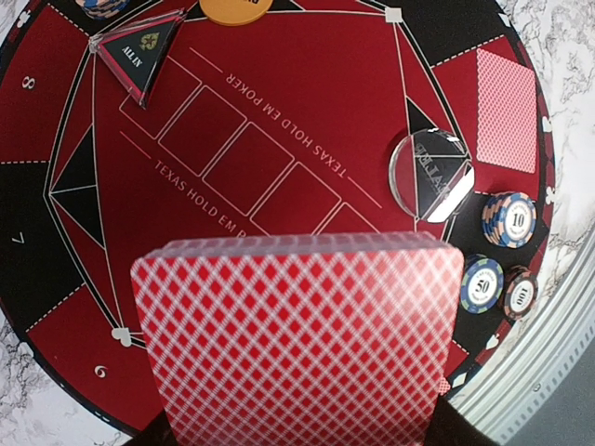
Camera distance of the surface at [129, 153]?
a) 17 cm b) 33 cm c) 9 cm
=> a
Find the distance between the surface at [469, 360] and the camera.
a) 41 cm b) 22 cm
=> b
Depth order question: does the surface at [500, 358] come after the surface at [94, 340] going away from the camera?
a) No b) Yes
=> b
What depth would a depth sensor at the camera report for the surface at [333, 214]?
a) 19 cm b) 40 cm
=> a
